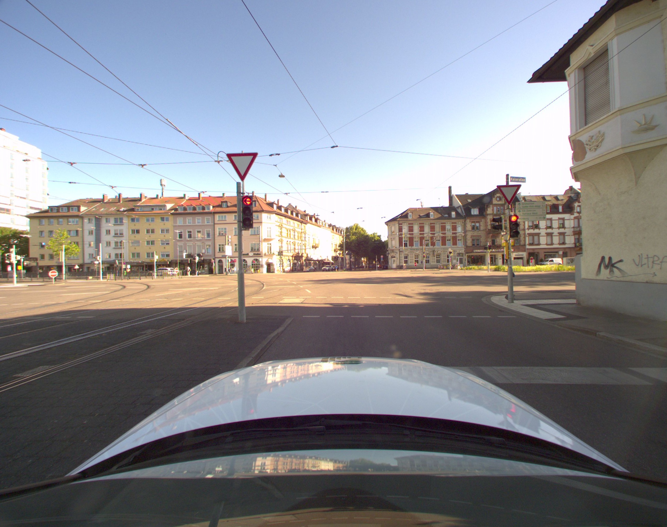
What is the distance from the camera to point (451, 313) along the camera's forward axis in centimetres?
743

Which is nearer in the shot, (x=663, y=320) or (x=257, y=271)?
(x=663, y=320)

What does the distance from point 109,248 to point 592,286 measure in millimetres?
79831

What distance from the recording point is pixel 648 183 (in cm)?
588

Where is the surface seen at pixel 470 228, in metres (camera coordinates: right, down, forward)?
(30.34, -7.65, 57.20)

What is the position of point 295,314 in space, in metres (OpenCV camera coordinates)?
(-1.27, 1.51, 7.32)

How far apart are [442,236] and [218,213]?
171ft

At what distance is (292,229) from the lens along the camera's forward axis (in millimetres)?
68552

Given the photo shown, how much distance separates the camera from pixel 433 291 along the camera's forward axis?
12.6 metres

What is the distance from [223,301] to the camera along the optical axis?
9851 millimetres

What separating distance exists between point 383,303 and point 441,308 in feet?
6.48

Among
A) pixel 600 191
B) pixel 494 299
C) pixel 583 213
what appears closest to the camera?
pixel 600 191

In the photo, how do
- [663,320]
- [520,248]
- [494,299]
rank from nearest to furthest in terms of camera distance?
[663,320], [494,299], [520,248]

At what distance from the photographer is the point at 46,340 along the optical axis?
5005mm

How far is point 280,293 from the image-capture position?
12387mm

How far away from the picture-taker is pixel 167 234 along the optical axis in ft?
192

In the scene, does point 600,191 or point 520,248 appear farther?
point 520,248

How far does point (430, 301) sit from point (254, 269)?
53.9m

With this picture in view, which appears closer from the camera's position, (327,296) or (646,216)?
(646,216)

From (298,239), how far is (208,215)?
77.3 ft

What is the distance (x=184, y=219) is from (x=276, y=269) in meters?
24.2

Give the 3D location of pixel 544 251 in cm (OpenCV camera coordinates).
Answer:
(4709, -240, 5686)

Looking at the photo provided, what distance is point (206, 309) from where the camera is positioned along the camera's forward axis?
819 centimetres
